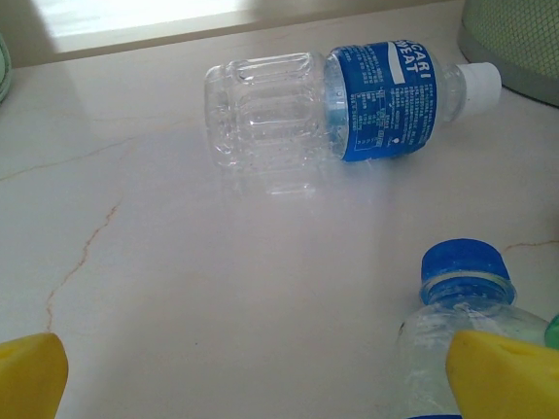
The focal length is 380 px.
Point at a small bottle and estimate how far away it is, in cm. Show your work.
Location: (361, 103)
Edges: (206, 121), (500, 86)
Size in pixels = √((500 - 206)² + (121 - 86)²) = 296 px
Real size ≈ 16.0 cm
Distance from the camera = focal length × real size / size in pixels = 380 × 16.0 / 296 = 20.5 cm
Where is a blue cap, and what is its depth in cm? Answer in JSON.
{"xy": [469, 255], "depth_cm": 14.2}
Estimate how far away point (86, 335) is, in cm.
17.7
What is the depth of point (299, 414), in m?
0.14
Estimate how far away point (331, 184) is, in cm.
22.5
